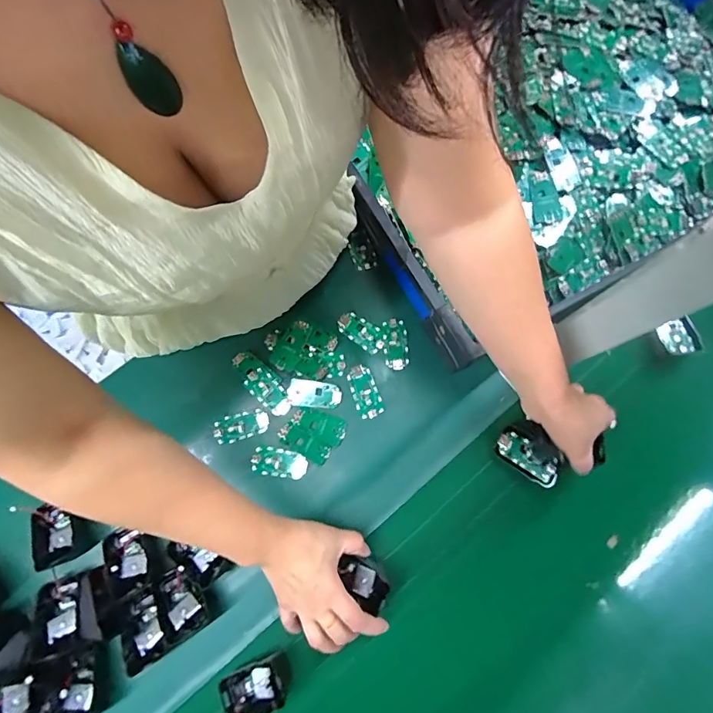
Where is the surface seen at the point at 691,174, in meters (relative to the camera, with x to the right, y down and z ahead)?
(0.421, -0.229, 0.523)

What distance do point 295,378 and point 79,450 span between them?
26.5 centimetres

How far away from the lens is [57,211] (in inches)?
6.72

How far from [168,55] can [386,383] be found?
418 mm

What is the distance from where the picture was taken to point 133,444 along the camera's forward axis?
32.4 centimetres

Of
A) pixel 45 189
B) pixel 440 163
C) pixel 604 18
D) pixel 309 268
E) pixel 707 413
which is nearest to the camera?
pixel 45 189

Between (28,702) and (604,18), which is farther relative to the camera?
(604,18)

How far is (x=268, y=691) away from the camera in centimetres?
45.9

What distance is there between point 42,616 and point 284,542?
282mm

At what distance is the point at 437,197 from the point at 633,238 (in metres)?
0.359

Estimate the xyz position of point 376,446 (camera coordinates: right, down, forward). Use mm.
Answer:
(24, 105, 513)

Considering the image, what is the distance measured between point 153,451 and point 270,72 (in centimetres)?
28.1

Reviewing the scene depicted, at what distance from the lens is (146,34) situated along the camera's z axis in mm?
144

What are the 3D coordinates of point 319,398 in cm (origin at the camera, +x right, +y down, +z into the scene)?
(-4.5, 5.0, 52.7)

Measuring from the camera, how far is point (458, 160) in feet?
0.860

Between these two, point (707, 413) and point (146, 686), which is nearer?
point (146, 686)

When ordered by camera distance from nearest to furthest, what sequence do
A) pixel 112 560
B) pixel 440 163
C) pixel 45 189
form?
pixel 45 189
pixel 440 163
pixel 112 560

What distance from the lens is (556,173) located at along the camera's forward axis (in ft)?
1.722

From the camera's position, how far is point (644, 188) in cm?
51.6

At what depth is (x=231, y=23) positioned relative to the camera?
0.503 ft

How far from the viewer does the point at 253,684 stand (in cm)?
46.3

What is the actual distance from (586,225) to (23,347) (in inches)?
22.36
